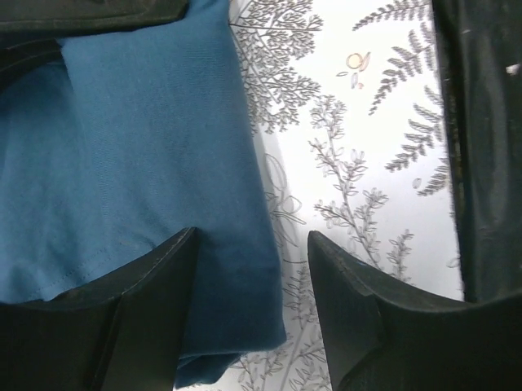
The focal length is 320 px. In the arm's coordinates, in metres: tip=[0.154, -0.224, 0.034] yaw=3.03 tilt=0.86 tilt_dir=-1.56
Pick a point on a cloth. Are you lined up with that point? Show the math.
Cloth: pixel (127, 148)
Going straight down, the gripper lands at: (251, 237)
Error right in the picture: about -0.058 m
Error up in the picture: about 0.041 m
Picture right, in the arm's axes = (cos(yaw), sin(yaw)) = (cos(3.03), sin(3.03)) = (-0.994, 0.111)
Picture up, in the arm's axes = (-sin(yaw), cos(yaw)) = (-0.111, -0.994)
Move = error right * picture right + error up * picture up = -0.058 * (-0.994, 0.111) + 0.041 * (-0.111, -0.994) = (0.053, -0.047) m
Target = tip + move = (0.154, -0.224) + (0.053, -0.047) = (0.207, -0.271) m
Length of the move = sqrt(0.053^2 + (-0.047)^2) = 0.071 m
Lined up (within 0.02 m)? 0.071 >= 0.02, so no
